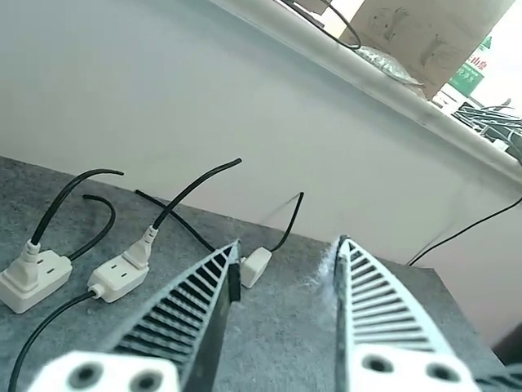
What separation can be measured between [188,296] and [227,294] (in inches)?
0.61

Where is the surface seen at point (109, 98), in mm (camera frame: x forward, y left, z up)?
(399, 163, 105)

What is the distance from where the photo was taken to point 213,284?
0.348 feet

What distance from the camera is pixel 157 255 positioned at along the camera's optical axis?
33.2cm

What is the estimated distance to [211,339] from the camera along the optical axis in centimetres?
9.8

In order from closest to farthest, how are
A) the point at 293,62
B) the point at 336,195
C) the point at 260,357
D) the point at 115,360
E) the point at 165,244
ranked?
the point at 115,360
the point at 260,357
the point at 165,244
the point at 293,62
the point at 336,195

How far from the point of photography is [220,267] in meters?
0.113

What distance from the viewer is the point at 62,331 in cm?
24.6

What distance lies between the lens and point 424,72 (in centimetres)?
49.3

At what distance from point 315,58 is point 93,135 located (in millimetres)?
269

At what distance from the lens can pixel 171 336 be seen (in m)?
0.089

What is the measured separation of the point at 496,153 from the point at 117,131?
583 mm

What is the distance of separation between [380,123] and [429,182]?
173 mm

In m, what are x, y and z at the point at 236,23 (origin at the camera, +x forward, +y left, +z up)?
(0.383, 0.026, 0.179)

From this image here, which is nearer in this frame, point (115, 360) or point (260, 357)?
point (115, 360)

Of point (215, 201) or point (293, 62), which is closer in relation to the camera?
point (293, 62)

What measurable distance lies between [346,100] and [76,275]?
0.372m

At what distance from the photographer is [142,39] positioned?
369 mm

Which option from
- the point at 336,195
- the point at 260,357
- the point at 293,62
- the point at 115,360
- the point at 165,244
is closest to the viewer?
the point at 115,360

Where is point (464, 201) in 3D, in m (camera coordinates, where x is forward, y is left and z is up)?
(0.673, -0.371, -0.010)

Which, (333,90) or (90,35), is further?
(333,90)

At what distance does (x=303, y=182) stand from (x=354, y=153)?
85mm

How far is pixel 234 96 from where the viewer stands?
17.25 inches
